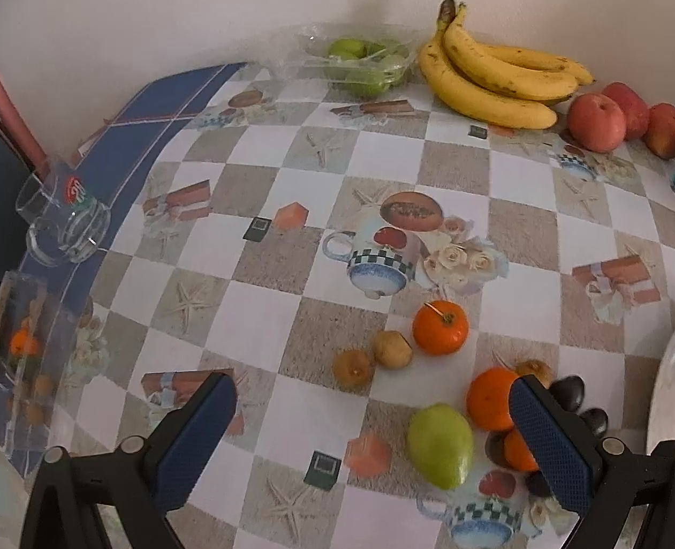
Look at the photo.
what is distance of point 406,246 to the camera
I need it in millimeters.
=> 255 mm.
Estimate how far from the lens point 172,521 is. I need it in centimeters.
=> 17.9 cm.
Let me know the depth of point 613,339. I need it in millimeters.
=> 189 mm.
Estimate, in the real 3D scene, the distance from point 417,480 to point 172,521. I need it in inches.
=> 7.6 in.
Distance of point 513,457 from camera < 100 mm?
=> Nope.
